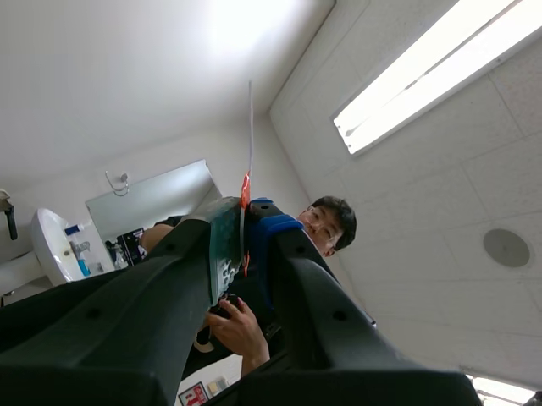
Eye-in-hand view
Measure the surface at (389, 179) to the surface at (494, 211), straight line. Tell me briefly.
They're about 0.55 metres apart.
Please identify which of the surface at (197, 123) and the surface at (494, 211) is nearest the camera. Tell me briefly.
The surface at (494, 211).
At what distance from the camera does the surface at (483, 177) appear? Tell me briefly.
1.35 metres or so.
Is the surface at (35, 23) located more distant from the camera compared to the surface at (389, 179)? Yes or no?
No.
